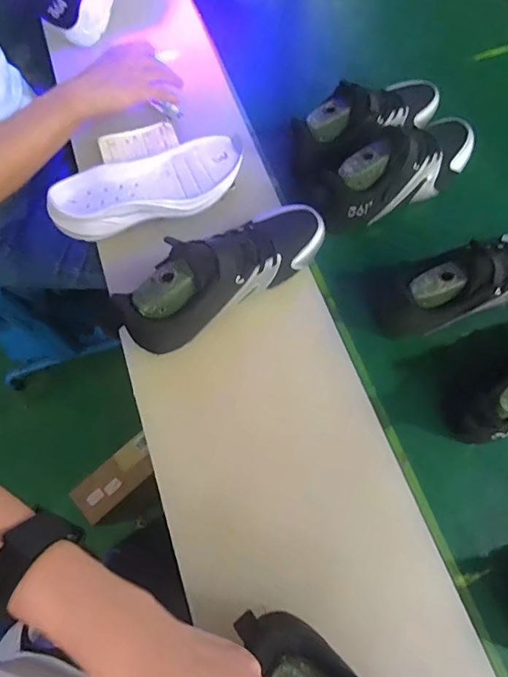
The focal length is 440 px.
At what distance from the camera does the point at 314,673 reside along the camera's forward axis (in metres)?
0.321

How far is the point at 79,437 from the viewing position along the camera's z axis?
1211 millimetres

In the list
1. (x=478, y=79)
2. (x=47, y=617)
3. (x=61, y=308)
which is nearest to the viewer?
(x=47, y=617)

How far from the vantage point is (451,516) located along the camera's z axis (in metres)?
0.476

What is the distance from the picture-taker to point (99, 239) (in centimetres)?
52.3

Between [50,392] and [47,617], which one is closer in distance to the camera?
[47,617]

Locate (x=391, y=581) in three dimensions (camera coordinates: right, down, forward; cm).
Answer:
(12.8, 22.6, 41.2)

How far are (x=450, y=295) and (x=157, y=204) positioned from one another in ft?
1.137

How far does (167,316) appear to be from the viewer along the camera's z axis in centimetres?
43.7

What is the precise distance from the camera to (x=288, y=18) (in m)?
0.783

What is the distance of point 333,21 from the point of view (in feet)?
2.566

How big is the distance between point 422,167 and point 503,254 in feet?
0.521

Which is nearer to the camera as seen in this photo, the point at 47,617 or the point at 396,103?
the point at 47,617

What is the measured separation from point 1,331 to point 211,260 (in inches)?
36.01

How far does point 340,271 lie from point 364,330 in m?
0.086

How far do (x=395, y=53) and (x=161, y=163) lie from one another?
47.5 cm

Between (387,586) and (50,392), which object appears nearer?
(387,586)

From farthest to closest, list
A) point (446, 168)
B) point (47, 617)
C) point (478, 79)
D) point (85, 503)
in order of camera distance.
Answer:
point (85, 503)
point (478, 79)
point (446, 168)
point (47, 617)

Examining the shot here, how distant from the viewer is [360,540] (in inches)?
16.80

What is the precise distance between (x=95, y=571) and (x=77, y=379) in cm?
101.4

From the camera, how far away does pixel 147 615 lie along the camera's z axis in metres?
0.290

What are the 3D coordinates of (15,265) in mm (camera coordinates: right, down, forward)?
(-410, -126, 765)

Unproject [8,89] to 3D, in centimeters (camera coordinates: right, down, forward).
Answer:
(-37.3, -37.9, 67.5)
